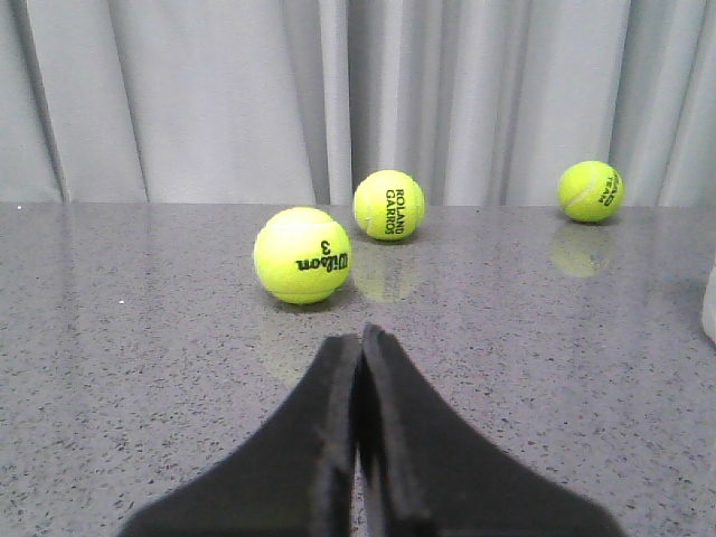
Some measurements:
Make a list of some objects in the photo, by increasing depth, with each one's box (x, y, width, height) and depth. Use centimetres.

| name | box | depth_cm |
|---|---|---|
| yellow tennis ball | [253, 207, 99, 97] | 35.4 |
| yellow tennis ball | [354, 170, 71, 71] | 49.4 |
| yellow tennis ball | [558, 161, 66, 62] | 56.6 |

